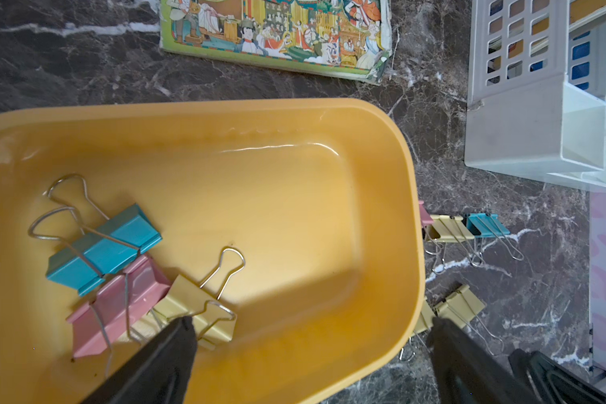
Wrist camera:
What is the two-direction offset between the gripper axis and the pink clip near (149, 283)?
Left: 3.7 inches / down: 1.3 inches.
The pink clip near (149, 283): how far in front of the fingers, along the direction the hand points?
Approx. 2.0 inches.
